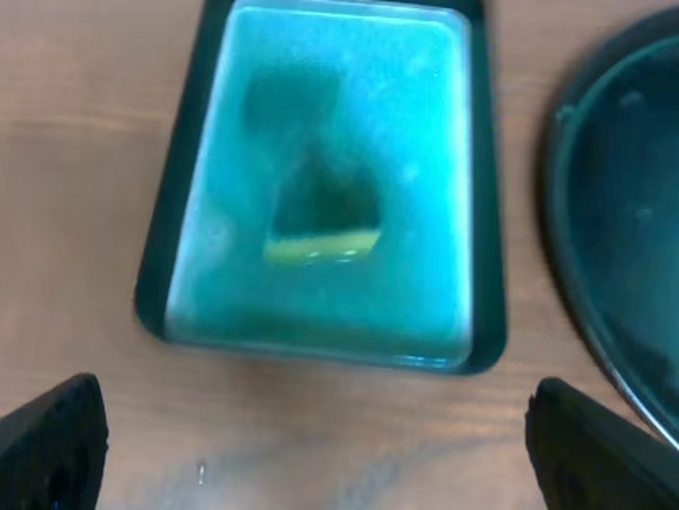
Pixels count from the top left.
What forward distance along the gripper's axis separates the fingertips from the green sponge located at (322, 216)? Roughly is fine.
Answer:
around 0.19 m
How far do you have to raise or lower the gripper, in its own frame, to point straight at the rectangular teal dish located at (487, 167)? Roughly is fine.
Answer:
down: 0.05 m
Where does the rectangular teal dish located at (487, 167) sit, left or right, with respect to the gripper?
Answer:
right
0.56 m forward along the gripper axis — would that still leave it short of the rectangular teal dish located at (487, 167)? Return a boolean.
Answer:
false
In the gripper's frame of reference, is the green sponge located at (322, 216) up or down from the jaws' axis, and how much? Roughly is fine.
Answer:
down: 0.06 m
